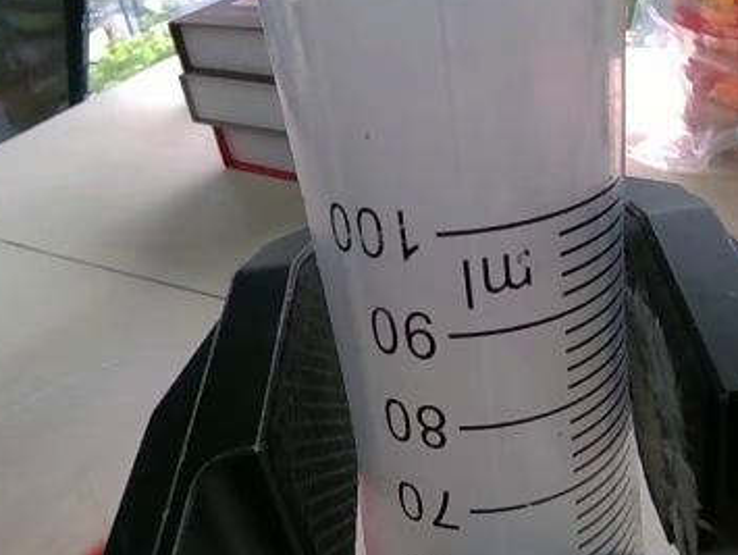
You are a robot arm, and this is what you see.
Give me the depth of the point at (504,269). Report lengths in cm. 7.2 cm
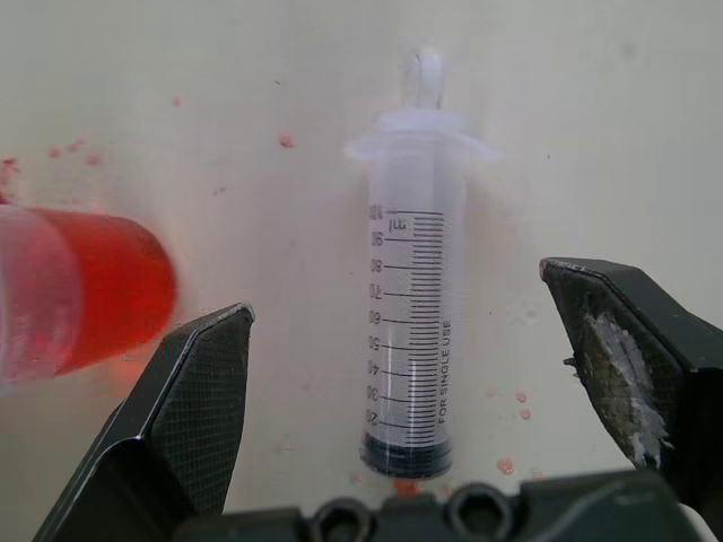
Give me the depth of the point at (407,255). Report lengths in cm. 14.8 cm
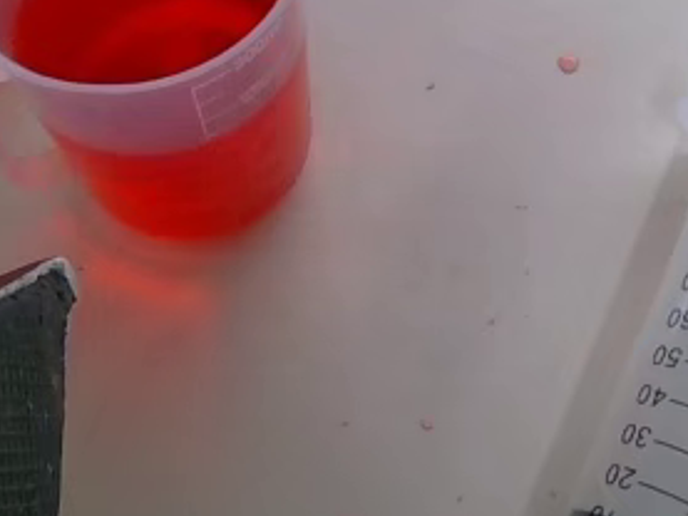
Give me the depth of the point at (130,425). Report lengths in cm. 24.0 cm
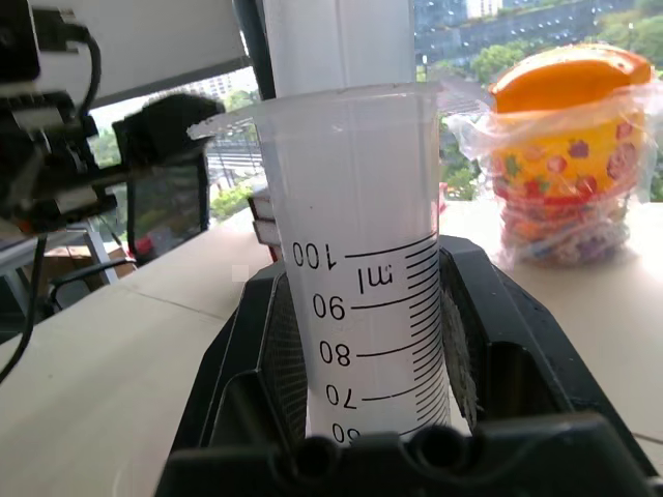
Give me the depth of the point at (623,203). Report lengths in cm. 38.6 cm
